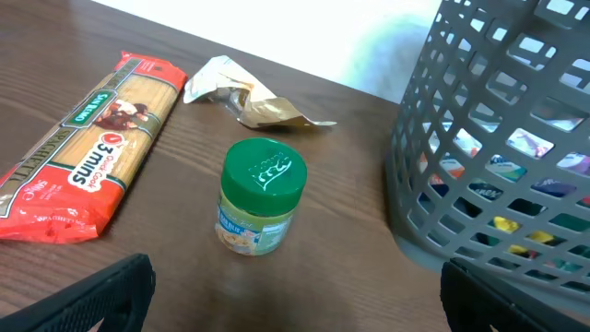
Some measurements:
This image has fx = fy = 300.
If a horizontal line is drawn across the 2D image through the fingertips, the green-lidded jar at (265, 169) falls above it.
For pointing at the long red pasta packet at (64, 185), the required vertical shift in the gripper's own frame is down.
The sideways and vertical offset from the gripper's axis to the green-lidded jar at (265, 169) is 2.4 centimeters left and 3.0 centimeters down.
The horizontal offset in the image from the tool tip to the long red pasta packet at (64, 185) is 18.2 centimeters left.
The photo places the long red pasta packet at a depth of 23.3 centimeters.
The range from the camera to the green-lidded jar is 22.8 centimeters.
